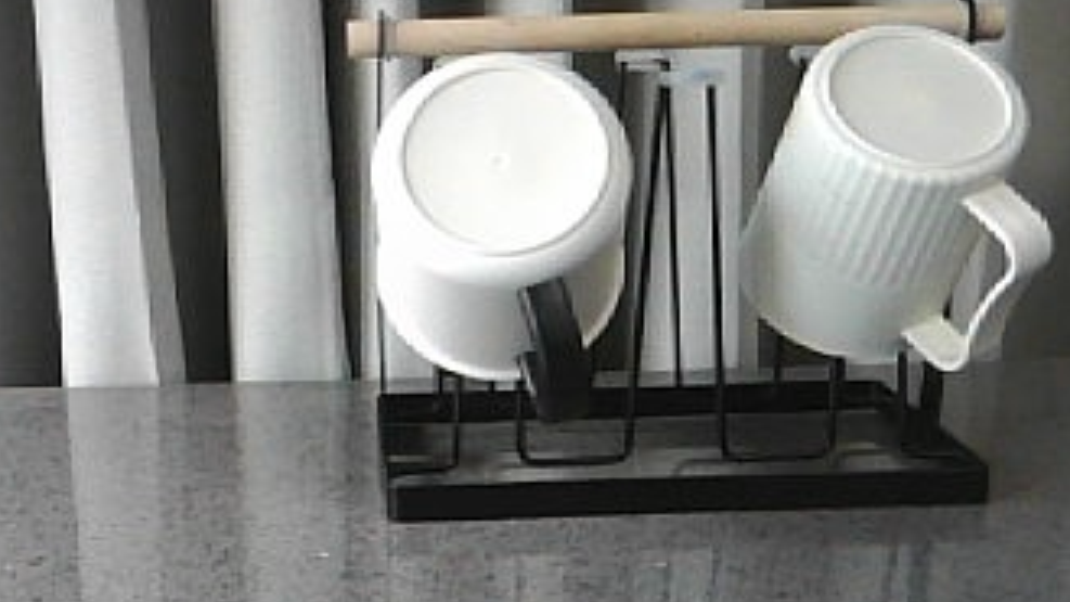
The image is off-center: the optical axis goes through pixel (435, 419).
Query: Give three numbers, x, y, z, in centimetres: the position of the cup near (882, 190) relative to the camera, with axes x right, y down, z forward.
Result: (15.2, -7.7, 53.9)
